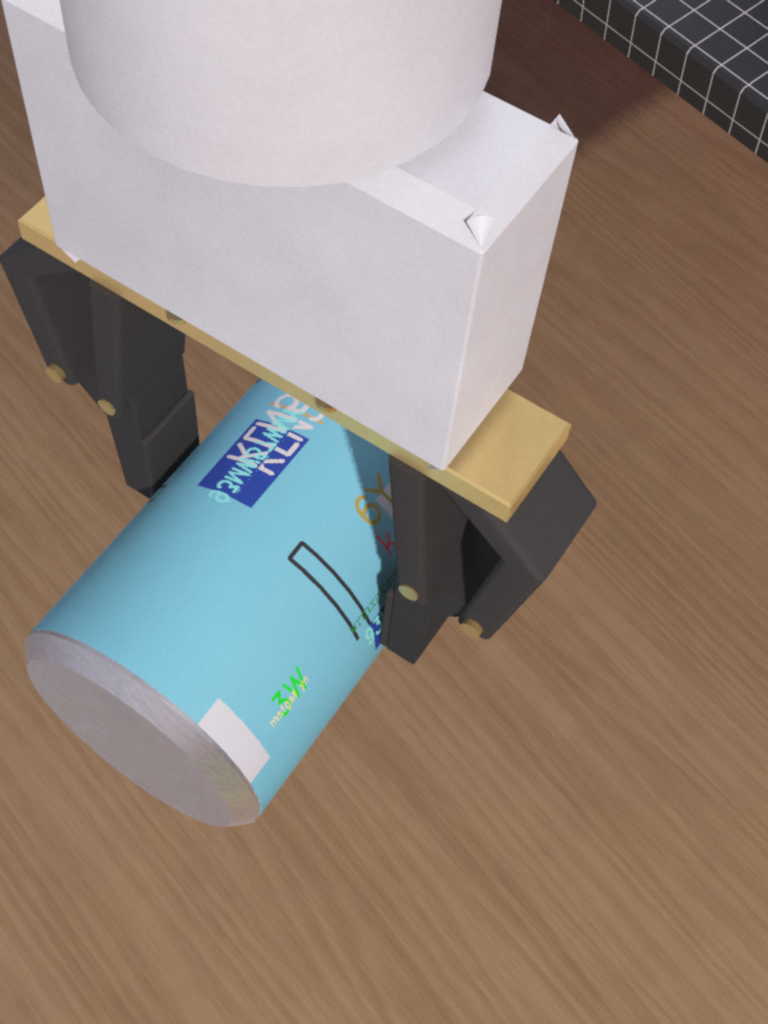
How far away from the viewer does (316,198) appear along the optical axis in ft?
0.64

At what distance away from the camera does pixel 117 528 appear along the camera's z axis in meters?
1.55

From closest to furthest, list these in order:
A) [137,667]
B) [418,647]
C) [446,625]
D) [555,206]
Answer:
1. [555,206]
2. [137,667]
3. [418,647]
4. [446,625]

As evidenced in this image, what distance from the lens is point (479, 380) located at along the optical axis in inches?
8.60

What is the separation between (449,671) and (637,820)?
9.92 inches

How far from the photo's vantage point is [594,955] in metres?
1.31

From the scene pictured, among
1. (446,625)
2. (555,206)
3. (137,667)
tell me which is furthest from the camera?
(446,625)

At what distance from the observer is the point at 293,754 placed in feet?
0.97

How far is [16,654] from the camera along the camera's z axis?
148.0 centimetres

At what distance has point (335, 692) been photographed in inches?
11.88

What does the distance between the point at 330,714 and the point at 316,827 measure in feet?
3.64

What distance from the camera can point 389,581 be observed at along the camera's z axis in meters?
0.31

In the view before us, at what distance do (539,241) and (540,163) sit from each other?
1.8cm

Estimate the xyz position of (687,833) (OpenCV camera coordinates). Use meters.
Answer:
(0.311, 0.329, 1.369)

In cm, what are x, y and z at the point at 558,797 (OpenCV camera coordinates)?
(18.2, 29.7, 139.0)

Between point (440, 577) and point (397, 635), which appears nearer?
point (440, 577)

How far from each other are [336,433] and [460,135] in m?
0.12

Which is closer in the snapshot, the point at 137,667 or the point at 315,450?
the point at 137,667

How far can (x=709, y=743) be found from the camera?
1415mm

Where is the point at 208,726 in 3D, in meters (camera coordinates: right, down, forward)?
(-0.036, 0.044, 0.275)

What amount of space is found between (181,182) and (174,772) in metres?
0.14
